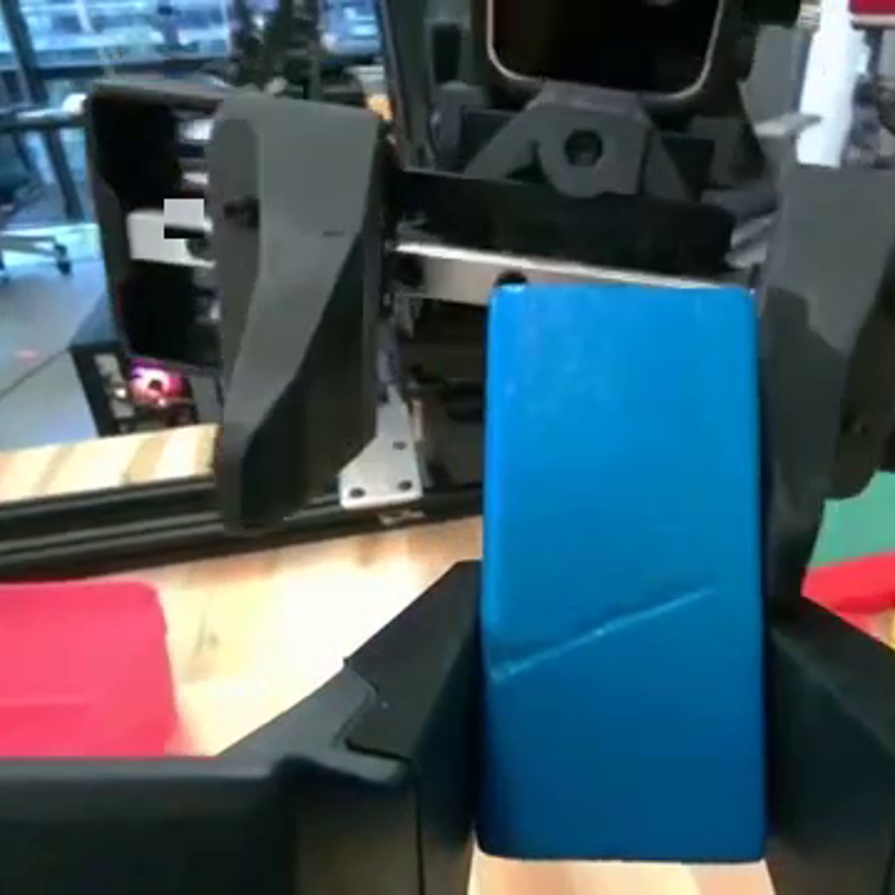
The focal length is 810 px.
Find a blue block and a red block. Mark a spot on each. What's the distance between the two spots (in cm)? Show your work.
Blue block: at (625, 625), depth ≈ 8.3 cm
Red block: at (856, 585), depth ≈ 41.8 cm
Offset in the image plane ≈ 16.8 cm
Depth offset = 41.8 - 8.3 = 33.5 cm
Distance = sqrt(offset in the image plane^2 + depth offset^2) = sqrt(16.8^2 + 33.5^2) = 37.5 cm
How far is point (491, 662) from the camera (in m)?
0.083
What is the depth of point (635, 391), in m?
0.087
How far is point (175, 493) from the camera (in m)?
0.519
